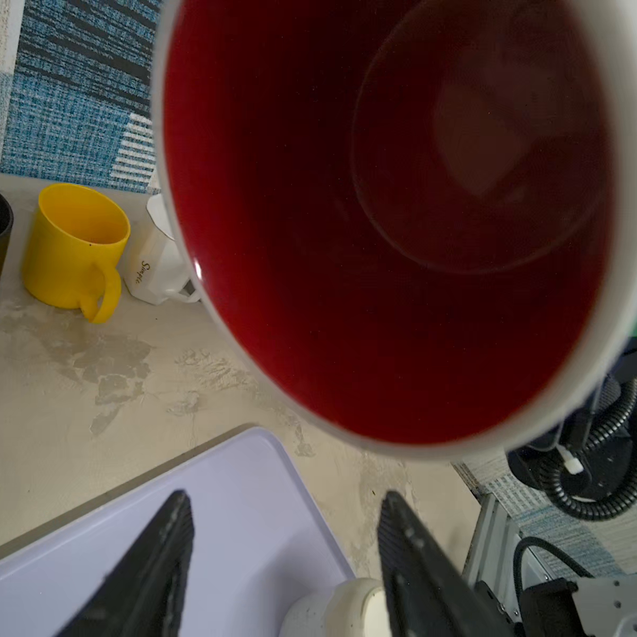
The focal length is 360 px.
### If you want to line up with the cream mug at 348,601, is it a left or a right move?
Right, I think.

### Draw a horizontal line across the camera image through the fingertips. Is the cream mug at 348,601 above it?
No.

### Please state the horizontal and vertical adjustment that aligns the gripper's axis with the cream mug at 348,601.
Move the gripper 4.8 centimeters right and 22.7 centimeters down.

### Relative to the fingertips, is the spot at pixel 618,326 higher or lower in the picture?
In the picture, the spot at pixel 618,326 appears higher than the fingertips.

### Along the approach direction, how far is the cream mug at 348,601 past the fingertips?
Estimated 9.0 centimeters.

